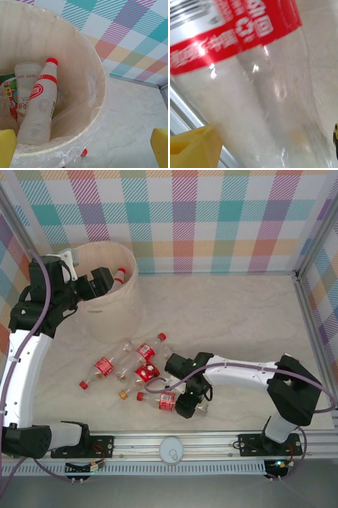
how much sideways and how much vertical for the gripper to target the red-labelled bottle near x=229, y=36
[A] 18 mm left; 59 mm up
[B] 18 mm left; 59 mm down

A

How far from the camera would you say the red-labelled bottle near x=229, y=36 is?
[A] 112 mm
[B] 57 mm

B

